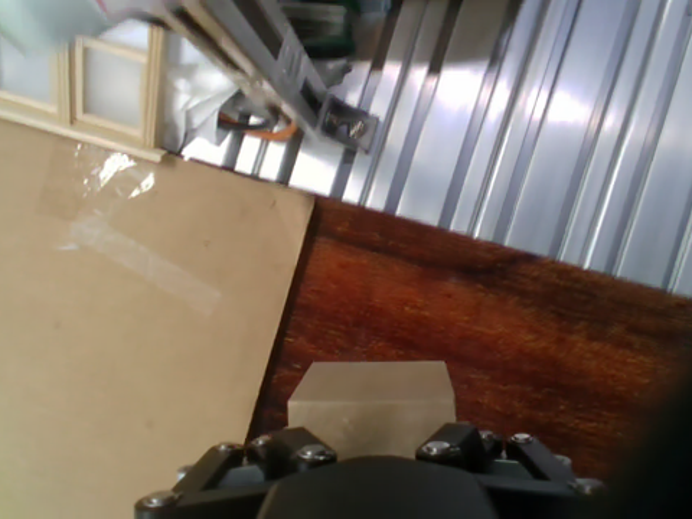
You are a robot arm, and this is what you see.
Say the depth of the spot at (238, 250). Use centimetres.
46

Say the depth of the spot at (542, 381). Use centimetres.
44

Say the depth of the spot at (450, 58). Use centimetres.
45

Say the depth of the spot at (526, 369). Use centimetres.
45

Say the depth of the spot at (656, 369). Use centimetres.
44

